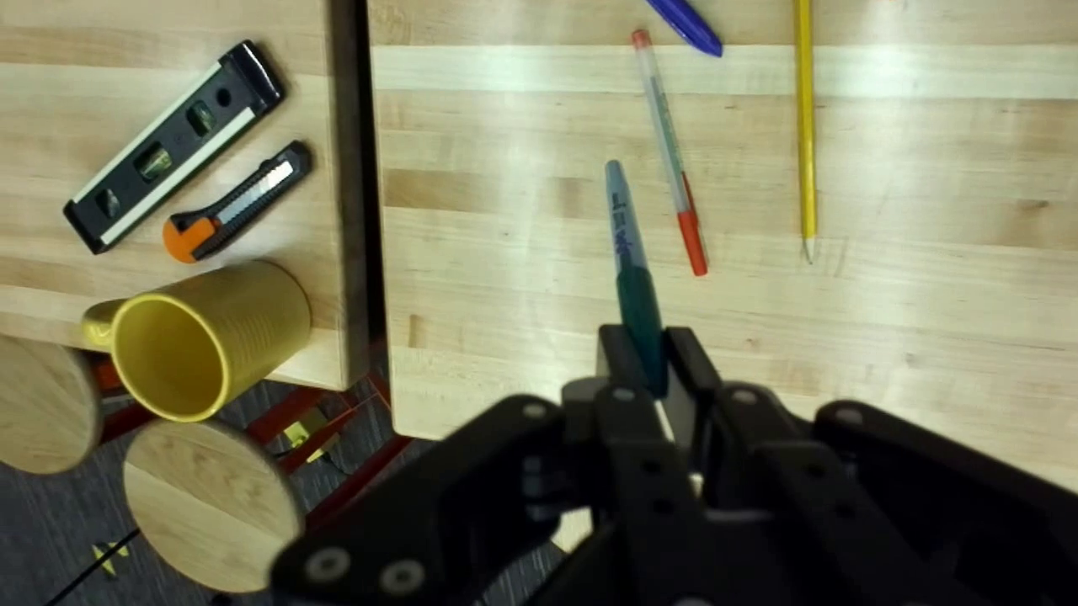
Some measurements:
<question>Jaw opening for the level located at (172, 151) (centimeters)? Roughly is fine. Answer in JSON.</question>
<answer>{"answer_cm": 4}</answer>
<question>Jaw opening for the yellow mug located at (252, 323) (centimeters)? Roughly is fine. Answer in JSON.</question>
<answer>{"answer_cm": 9}</answer>
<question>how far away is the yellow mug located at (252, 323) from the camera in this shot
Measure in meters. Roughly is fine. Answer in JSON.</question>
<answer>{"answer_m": 0.40}</answer>
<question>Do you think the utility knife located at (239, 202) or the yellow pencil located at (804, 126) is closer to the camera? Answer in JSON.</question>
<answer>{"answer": "yellow pencil"}</answer>
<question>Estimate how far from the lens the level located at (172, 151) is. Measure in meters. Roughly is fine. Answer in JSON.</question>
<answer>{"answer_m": 0.43}</answer>
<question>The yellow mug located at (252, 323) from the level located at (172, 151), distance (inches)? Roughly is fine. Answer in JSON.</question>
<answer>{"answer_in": 6}</answer>
